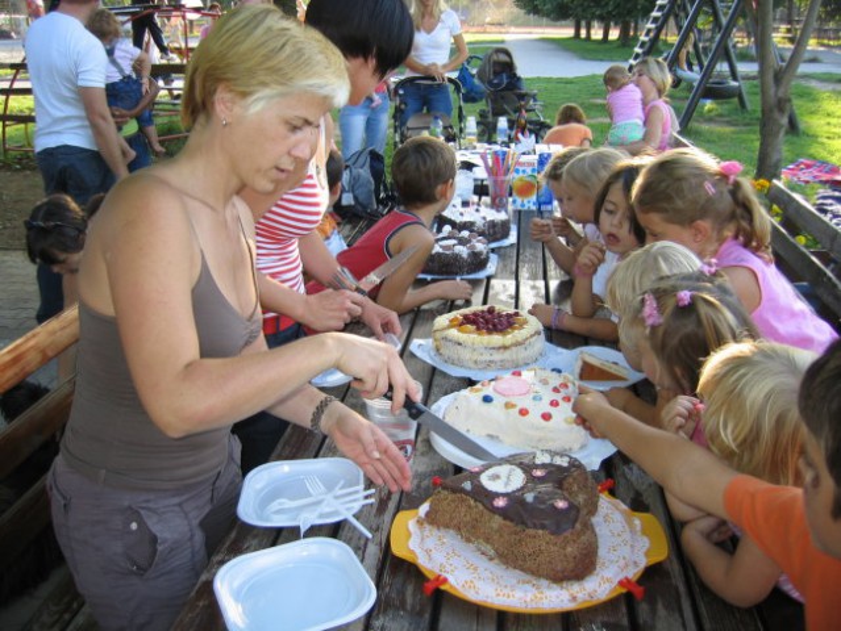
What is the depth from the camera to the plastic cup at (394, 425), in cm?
206.1
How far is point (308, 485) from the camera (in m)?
1.837
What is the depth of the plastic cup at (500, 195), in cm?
472.3
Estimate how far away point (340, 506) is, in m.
1.741
